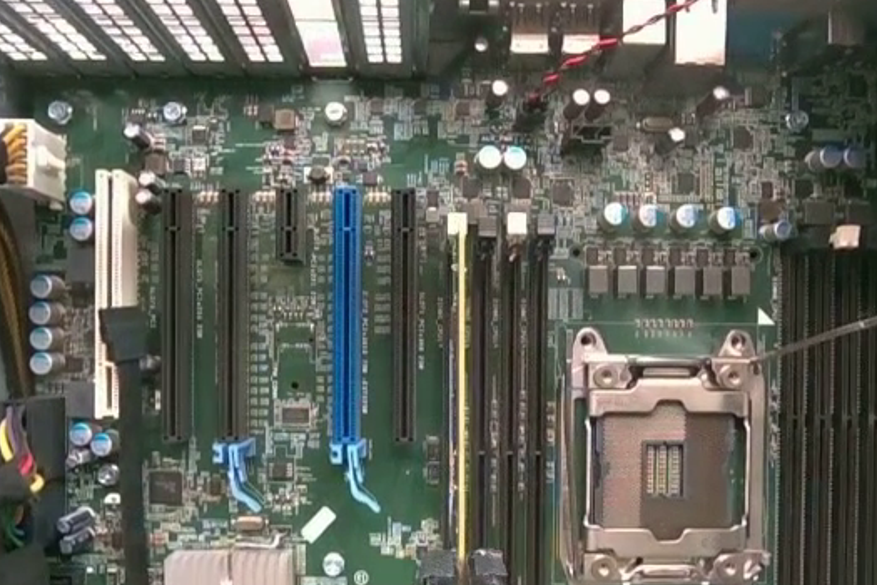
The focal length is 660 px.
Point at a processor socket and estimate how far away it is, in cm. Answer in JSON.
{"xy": [665, 433], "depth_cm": 24.0}
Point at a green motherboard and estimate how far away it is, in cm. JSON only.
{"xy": [253, 338], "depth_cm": 24.0}
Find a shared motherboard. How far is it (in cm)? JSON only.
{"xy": [393, 291], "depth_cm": 23.6}
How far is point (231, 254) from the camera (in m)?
0.23
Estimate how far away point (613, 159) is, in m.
0.24
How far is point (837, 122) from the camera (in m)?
0.24
